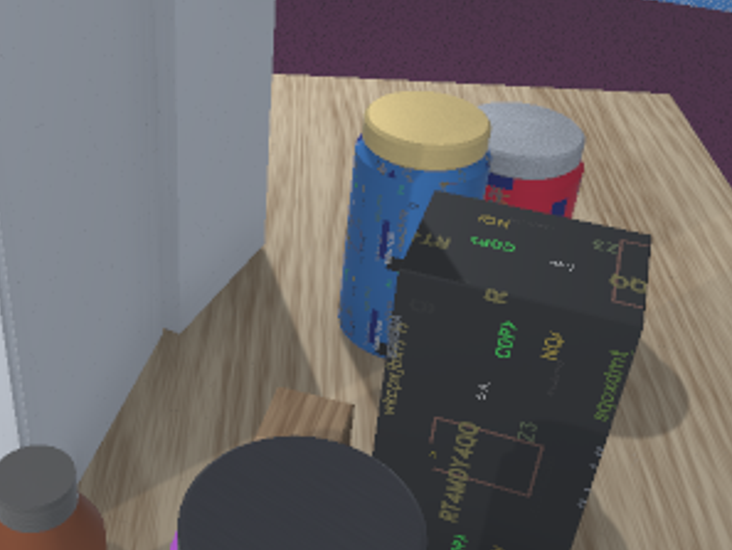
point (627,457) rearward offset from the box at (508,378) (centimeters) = 14.1
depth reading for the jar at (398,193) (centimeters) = 51.7
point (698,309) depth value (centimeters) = 65.7
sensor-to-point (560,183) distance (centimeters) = 59.1
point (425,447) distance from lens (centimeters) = 43.2
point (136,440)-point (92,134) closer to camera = point (92,134)
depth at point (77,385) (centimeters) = 45.8
